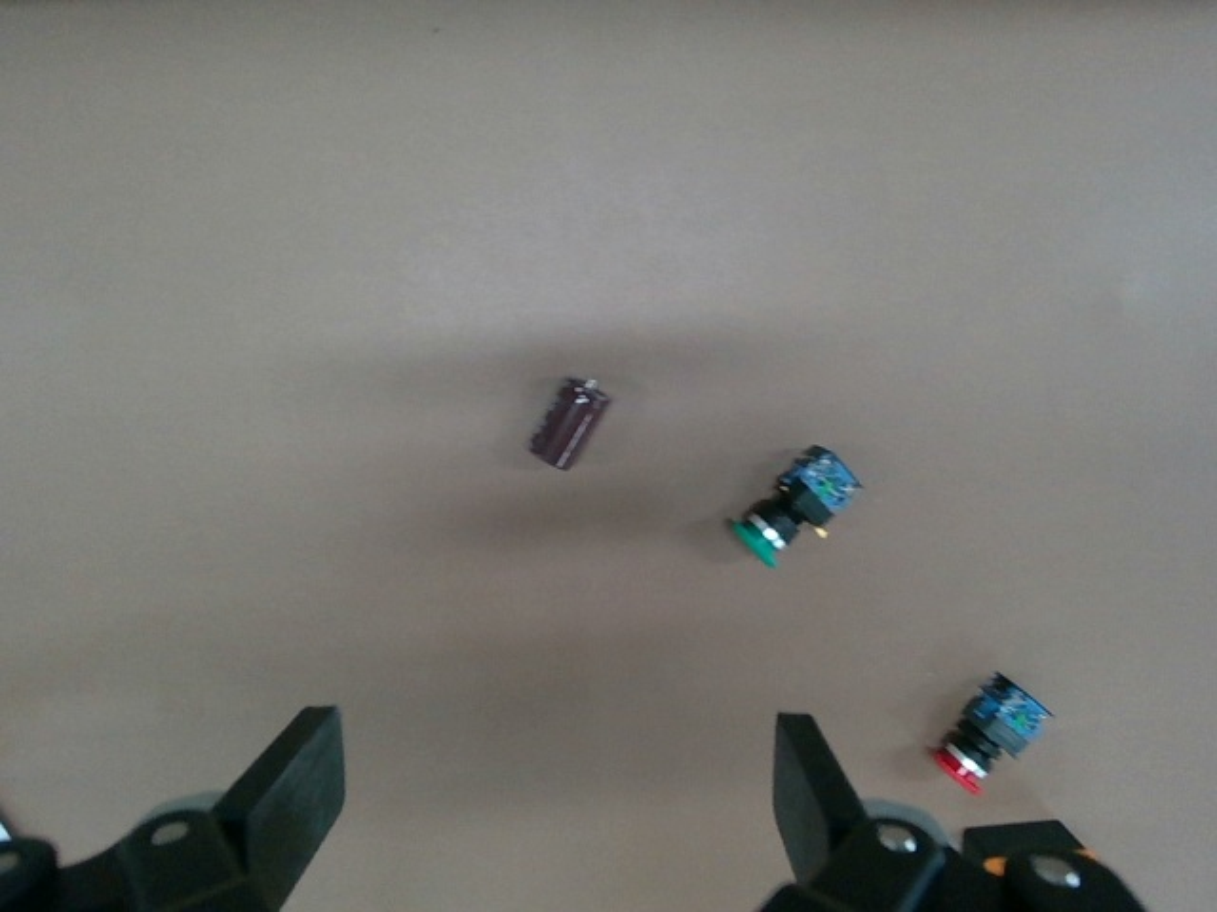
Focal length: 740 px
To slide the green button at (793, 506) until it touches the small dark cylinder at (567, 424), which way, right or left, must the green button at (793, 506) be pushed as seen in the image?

left

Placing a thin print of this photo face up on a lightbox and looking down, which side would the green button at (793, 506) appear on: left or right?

right

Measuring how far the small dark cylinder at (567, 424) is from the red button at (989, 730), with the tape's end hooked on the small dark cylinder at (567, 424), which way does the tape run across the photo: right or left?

right

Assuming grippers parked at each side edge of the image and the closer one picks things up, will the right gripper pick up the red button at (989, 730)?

yes

